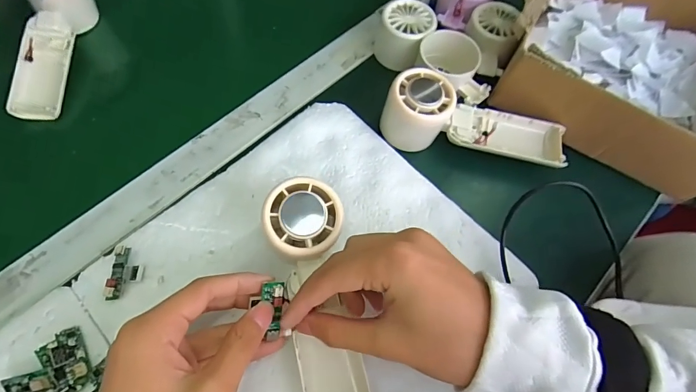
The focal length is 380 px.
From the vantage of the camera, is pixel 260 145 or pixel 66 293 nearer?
pixel 66 293

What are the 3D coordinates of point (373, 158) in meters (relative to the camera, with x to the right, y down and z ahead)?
(0.022, -0.034, 0.345)

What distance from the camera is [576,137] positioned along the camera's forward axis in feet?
1.24

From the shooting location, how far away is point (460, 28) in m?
0.40

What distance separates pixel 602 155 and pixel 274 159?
0.31 metres

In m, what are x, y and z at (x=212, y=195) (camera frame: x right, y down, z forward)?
(-0.116, 0.000, 0.318)

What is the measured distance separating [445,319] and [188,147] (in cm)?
26.6

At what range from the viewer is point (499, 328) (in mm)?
203

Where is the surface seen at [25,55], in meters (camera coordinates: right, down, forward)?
(-0.312, -0.135, 0.347)

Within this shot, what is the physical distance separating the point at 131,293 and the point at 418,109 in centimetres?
26.5

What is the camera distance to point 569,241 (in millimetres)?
351

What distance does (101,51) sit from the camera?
42.2 cm

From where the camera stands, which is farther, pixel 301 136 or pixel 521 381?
pixel 301 136

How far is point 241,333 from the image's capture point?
221mm

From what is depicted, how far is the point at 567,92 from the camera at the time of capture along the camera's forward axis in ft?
1.12

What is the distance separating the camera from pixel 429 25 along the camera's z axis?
37.2 centimetres

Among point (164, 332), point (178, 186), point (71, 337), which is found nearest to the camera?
point (164, 332)

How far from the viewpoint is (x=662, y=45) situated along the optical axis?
0.40 m

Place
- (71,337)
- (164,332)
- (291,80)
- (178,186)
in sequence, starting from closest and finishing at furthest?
1. (164,332)
2. (71,337)
3. (178,186)
4. (291,80)

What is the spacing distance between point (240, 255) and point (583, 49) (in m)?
0.37

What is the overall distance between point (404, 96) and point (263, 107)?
0.451ft

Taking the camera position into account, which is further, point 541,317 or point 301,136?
point 301,136

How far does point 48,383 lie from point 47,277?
0.09 metres
